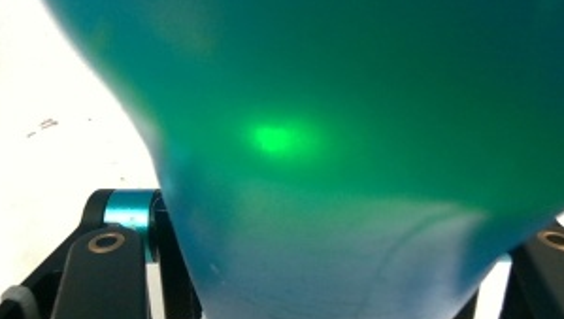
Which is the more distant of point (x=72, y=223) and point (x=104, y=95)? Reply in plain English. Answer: Point (x=104, y=95) is more distant.
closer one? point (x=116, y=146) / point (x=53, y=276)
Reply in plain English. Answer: Point (x=53, y=276) sits closer.
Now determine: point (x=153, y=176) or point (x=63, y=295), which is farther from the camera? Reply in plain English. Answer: Point (x=153, y=176) lies farther out.
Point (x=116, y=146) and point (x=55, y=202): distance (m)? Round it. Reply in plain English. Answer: Roughly 0.04 m in a straight line.
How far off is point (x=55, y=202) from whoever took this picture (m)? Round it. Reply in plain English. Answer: The depth is 0.18 m.
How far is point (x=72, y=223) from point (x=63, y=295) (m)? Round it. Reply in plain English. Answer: About 0.13 m.
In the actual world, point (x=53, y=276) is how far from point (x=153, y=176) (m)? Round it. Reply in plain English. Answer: Close to 0.12 m.
